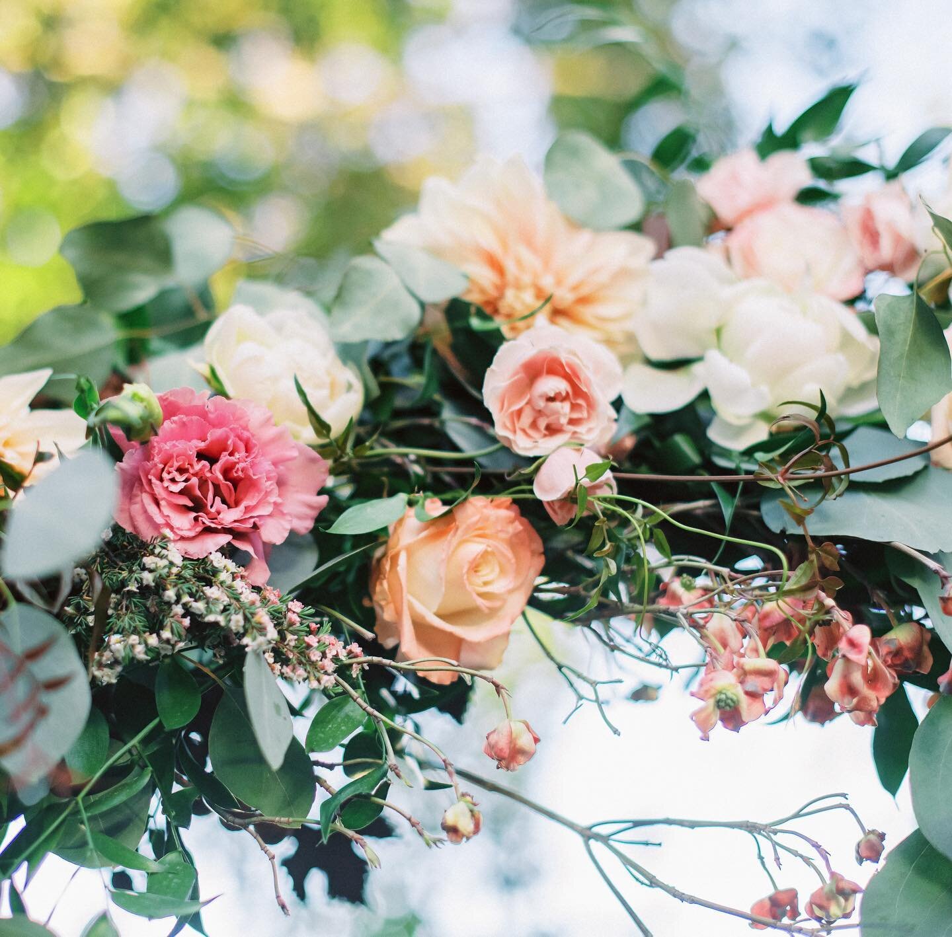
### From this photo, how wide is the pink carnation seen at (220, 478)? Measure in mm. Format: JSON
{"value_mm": 69}

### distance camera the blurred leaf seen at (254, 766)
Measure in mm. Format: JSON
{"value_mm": 392}

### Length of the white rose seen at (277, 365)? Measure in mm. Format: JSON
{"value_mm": 63}

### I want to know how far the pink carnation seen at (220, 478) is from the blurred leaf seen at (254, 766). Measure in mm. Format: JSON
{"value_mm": 95}

